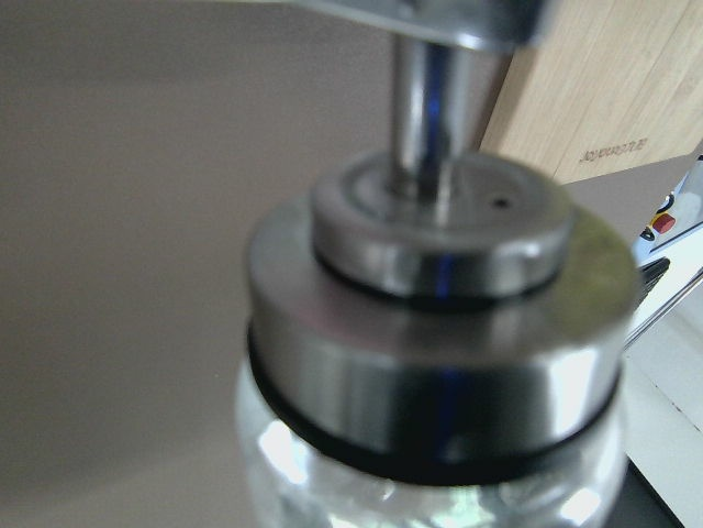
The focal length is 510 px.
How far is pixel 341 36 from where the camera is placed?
22.2 cm

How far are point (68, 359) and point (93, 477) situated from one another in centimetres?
14.8

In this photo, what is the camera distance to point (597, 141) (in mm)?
349

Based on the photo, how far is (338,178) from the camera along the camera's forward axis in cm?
24.1

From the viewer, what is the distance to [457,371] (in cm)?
18.0

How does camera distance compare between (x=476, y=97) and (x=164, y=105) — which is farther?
(x=476, y=97)

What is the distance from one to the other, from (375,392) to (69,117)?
0.154 metres

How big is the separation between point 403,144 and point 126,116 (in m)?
0.111

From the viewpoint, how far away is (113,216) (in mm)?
230

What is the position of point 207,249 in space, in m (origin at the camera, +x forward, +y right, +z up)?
(0.271, -0.078, 0.007)

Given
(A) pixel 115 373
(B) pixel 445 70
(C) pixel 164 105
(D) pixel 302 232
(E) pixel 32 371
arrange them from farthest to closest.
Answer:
1. (A) pixel 115 373
2. (E) pixel 32 371
3. (D) pixel 302 232
4. (C) pixel 164 105
5. (B) pixel 445 70

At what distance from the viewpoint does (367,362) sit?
18.0 centimetres

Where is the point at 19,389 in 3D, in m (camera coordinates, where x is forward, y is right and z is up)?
(0.277, -0.183, -0.070)

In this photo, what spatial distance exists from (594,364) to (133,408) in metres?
0.289

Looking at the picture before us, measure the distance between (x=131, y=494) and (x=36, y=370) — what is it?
19.9 centimetres

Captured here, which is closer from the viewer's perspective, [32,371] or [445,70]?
[445,70]

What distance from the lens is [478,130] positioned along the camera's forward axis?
1.008ft

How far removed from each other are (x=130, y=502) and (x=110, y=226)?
30.3 cm

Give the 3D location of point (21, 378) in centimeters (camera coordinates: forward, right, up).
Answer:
(27.2, -17.8, -6.3)

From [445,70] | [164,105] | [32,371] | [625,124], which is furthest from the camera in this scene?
[625,124]

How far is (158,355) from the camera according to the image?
31.3 cm

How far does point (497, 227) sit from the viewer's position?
0.214 metres

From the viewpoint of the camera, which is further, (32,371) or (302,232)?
(32,371)
